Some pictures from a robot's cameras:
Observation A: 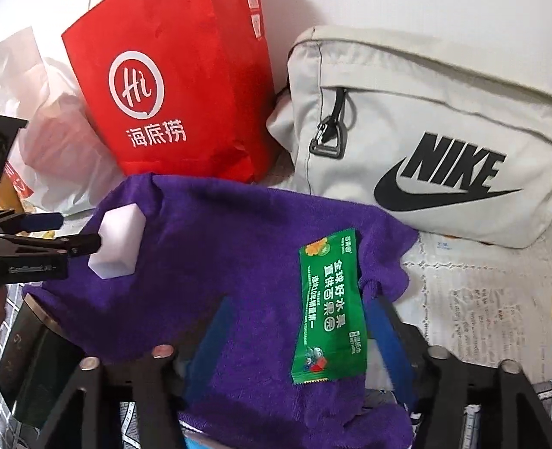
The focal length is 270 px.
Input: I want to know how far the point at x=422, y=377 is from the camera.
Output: 6.1 centimetres
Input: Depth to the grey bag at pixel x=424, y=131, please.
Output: 18.0 centimetres
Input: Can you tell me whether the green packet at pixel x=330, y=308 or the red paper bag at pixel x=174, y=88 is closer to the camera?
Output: the green packet
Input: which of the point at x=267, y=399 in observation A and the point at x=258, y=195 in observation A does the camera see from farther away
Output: the point at x=258, y=195 in observation A
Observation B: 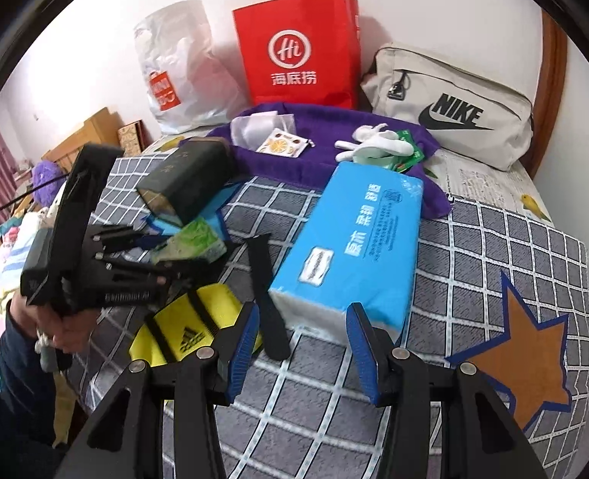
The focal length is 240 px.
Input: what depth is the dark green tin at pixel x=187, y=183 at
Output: 25.3 centimetres
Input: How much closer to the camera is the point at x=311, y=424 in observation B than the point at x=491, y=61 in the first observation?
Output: 2.6 centimetres
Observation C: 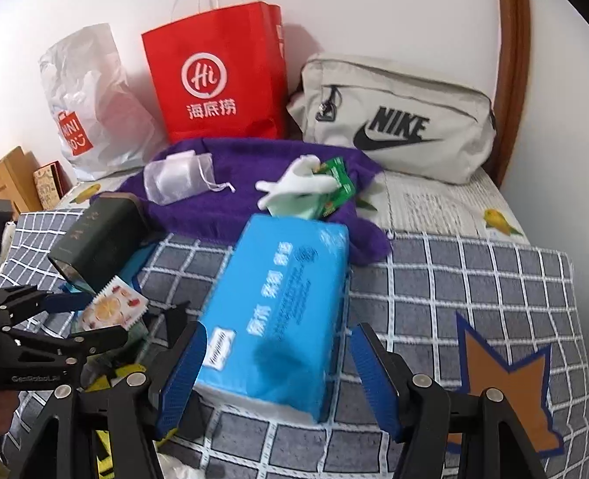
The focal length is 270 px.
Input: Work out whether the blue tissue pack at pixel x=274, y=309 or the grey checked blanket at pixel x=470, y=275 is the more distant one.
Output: the grey checked blanket
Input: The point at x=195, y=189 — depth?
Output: 36.0 centimetres
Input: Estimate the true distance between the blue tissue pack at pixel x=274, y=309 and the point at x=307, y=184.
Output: 15.7 centimetres
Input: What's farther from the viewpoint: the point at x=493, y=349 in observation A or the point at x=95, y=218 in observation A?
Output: the point at x=95, y=218 in observation A
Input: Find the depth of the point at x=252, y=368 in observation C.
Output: 13.8 centimetres
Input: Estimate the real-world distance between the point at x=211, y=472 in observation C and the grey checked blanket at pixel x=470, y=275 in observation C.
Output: 29.4 centimetres
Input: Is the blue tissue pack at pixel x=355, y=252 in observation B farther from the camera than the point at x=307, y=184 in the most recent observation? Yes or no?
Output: no
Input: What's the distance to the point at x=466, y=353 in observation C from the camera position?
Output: 18.6 centimetres
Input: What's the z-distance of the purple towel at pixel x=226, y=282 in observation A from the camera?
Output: 23.1 centimetres
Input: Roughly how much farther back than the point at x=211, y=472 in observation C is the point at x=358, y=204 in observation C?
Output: 21.1 centimetres
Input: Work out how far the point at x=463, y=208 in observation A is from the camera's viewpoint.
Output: 19.1 centimetres
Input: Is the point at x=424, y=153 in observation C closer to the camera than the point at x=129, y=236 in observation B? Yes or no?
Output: no
